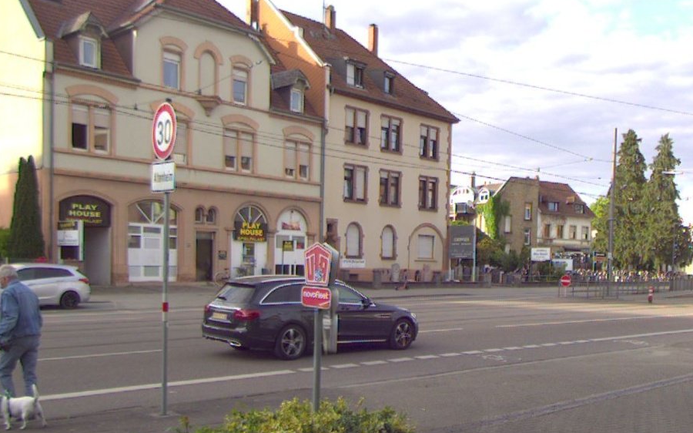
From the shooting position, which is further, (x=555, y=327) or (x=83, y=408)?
(x=555, y=327)

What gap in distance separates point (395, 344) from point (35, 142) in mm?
24176

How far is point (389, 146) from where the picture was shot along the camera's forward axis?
49620 mm

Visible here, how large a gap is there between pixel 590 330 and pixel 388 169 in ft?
103

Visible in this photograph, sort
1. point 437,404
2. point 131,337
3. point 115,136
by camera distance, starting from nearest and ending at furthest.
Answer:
point 437,404 → point 131,337 → point 115,136

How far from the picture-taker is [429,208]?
172ft

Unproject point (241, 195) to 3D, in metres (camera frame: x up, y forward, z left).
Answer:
(1.02, 41.46, 5.49)

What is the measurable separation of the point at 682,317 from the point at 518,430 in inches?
755

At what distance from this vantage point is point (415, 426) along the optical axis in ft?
26.0

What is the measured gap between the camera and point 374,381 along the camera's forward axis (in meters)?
11.0

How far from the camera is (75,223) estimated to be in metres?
32.5

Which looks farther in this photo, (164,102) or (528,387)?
(528,387)

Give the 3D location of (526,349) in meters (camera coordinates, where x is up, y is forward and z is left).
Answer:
(-2.62, 15.20, -3.71)

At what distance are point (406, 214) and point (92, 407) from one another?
4226cm

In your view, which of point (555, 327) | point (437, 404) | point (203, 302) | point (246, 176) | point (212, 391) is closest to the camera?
point (437, 404)

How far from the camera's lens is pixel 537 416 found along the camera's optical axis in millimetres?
8398

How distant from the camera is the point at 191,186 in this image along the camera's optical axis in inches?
1551

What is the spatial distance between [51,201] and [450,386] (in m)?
27.9

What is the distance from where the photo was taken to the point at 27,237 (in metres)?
33.2

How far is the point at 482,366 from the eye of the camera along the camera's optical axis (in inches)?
496

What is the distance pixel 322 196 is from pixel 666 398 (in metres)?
36.9

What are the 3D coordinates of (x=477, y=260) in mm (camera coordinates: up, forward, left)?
(-3283, 58294, -10272)

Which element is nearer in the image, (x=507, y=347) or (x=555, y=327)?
(x=507, y=347)
